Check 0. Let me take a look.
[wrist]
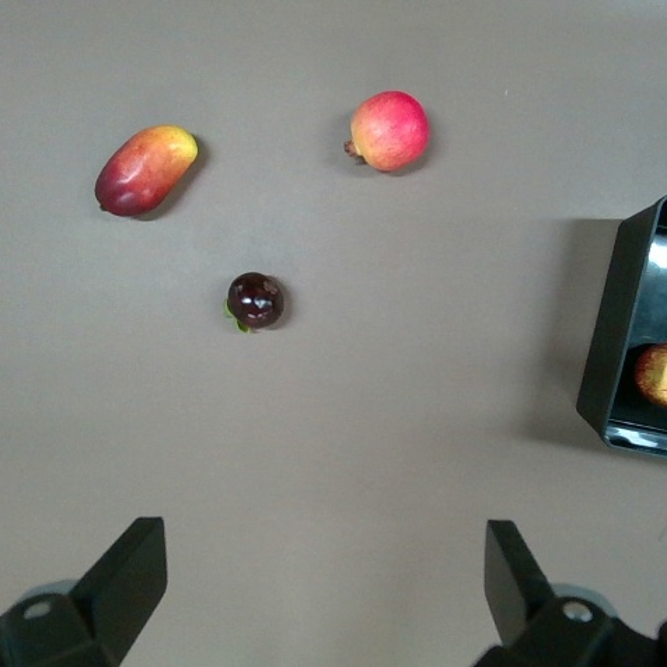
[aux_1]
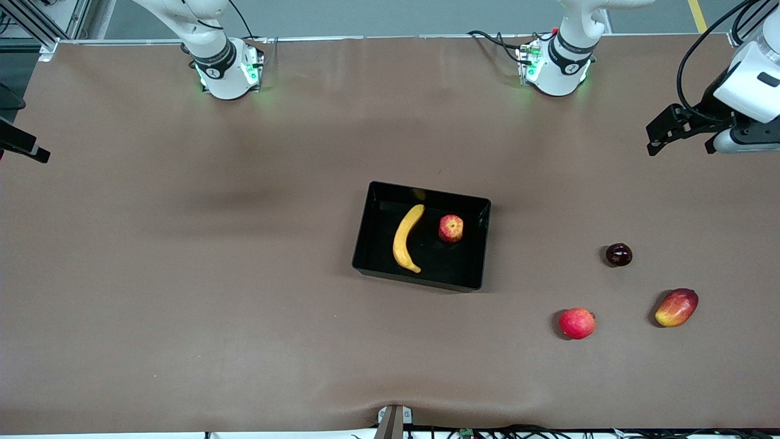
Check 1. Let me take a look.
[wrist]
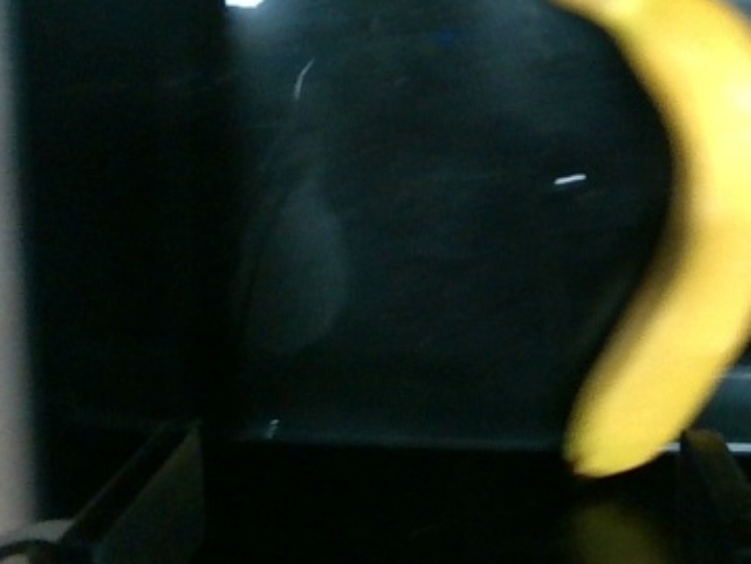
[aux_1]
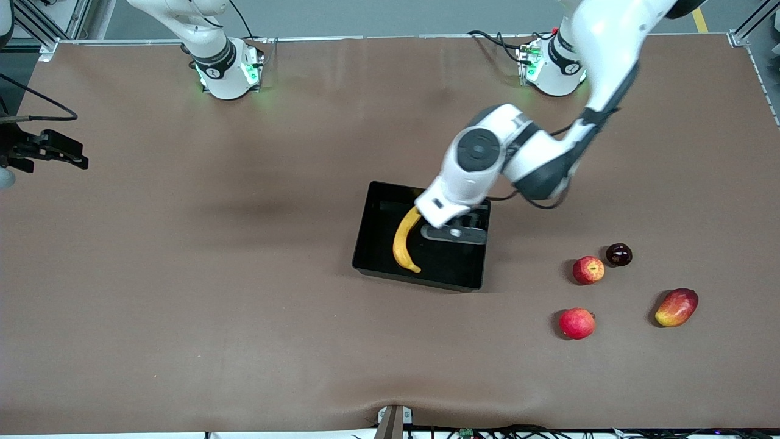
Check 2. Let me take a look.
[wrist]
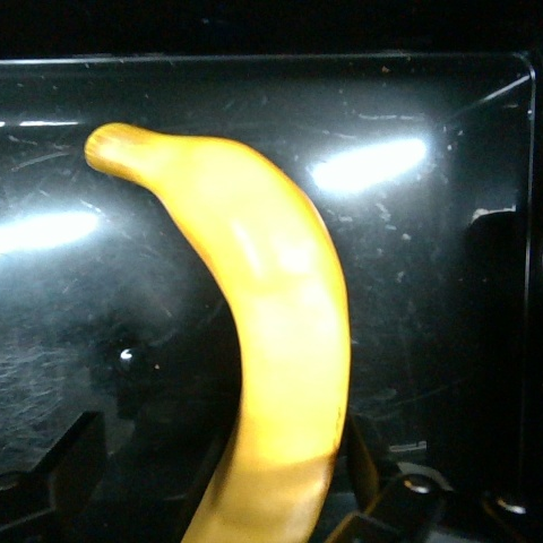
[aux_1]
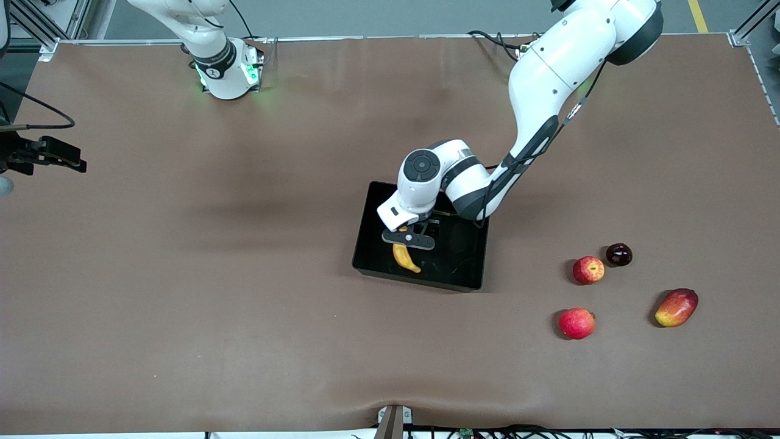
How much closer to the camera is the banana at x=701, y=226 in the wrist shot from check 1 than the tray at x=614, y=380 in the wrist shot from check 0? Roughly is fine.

10 inches

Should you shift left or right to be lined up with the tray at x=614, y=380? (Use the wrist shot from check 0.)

Right

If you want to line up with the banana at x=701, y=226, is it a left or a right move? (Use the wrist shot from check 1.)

Right

